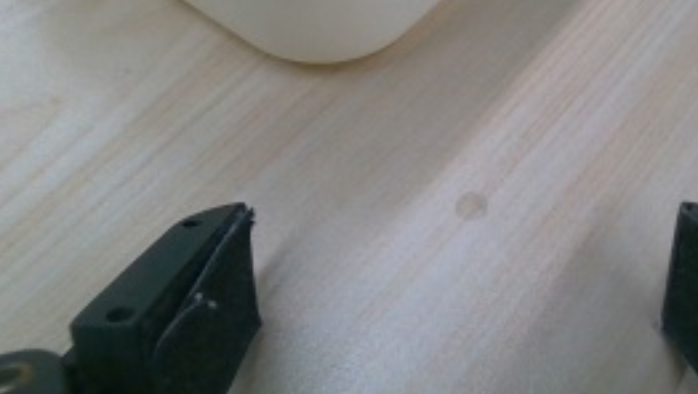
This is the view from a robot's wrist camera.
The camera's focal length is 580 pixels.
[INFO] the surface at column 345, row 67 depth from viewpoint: 0.134 meters
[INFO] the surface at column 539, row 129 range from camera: 0.121 meters
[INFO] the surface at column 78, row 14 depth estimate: 0.150 meters
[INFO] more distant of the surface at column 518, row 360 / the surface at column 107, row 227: the surface at column 107, row 227
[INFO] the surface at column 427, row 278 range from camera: 0.107 meters
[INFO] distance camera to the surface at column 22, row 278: 0.114 meters
